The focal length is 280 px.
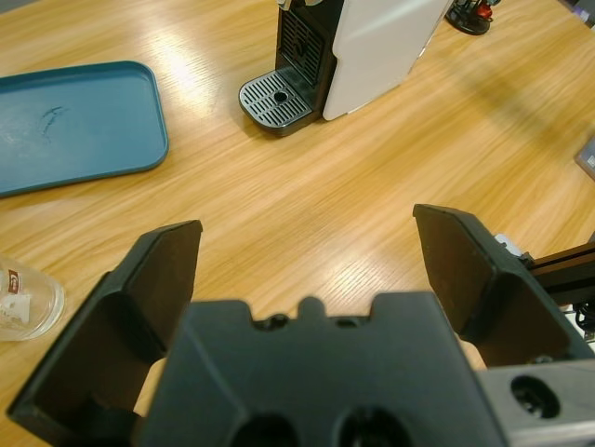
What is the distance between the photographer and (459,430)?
0.124 ft

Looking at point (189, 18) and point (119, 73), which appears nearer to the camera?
point (119, 73)

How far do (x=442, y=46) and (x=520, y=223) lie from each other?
1.191 ft

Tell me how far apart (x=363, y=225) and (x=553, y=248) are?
291 mm

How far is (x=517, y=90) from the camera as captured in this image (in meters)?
0.506

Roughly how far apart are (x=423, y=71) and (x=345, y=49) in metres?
0.264

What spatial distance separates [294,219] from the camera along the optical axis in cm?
34.0

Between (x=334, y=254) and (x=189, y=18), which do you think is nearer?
(x=334, y=254)

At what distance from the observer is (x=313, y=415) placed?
0.040 m

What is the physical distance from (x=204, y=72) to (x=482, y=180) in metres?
0.439

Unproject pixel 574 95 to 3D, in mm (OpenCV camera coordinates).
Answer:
(548, -295, 537)

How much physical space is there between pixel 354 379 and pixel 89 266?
1.078 ft

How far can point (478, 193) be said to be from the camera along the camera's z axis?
1.330 ft

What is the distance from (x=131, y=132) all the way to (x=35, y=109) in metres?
0.121

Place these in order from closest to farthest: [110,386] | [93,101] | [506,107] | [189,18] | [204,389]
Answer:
[204,389] → [110,386] → [93,101] → [189,18] → [506,107]

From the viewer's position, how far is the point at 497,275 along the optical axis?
0.234 feet

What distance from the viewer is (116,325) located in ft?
0.243

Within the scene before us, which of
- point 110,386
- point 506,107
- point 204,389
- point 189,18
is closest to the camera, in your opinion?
point 204,389

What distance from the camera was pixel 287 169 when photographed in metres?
0.362

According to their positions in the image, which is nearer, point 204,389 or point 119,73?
point 204,389

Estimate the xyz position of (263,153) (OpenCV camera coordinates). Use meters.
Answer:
(-0.053, -0.116, 0.365)

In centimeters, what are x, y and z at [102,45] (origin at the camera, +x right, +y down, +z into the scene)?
(-28.3, -27.6, 37.9)

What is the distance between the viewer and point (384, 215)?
1.198 feet
